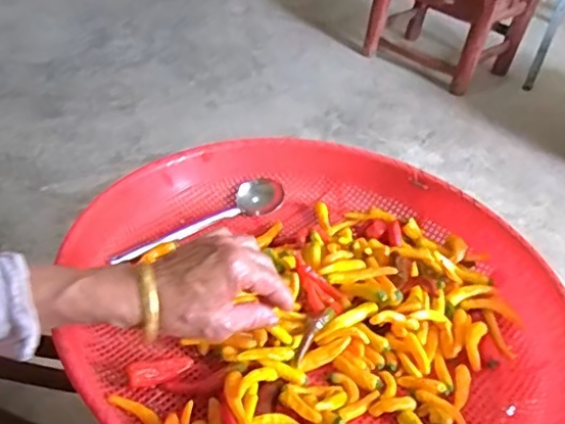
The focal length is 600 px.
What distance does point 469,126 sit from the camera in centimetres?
183.5

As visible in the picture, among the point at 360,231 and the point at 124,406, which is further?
the point at 360,231

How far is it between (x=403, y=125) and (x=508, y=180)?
0.316 metres

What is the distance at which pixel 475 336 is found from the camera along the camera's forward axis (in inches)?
23.15

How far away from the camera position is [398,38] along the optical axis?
2.111 meters

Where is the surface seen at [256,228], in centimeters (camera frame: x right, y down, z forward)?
(-3.1, 1.9, 70.4)

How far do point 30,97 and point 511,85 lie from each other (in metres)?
1.474

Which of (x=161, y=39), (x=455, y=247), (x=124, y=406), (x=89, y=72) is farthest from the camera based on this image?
(x=161, y=39)

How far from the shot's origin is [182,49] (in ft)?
6.490

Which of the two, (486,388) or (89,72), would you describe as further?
(89,72)

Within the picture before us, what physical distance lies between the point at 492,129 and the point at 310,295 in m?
1.446

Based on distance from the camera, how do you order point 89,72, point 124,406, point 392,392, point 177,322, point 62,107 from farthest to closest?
point 89,72 > point 62,107 > point 392,392 > point 124,406 > point 177,322

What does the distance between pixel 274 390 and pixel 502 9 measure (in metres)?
1.607

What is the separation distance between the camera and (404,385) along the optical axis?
1.797 feet

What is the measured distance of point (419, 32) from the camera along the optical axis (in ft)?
7.121

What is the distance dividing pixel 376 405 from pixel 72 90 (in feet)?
4.690

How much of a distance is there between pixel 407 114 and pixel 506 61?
17.35 inches

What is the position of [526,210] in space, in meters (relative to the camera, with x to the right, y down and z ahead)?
(0.564, 0.000, 1.497)

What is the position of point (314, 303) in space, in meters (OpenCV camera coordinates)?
(0.030, 0.089, 0.587)

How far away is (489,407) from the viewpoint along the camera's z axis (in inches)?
21.68

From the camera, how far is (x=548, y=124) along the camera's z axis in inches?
78.16

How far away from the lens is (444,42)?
225.2 cm

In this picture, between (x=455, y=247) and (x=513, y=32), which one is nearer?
(x=455, y=247)
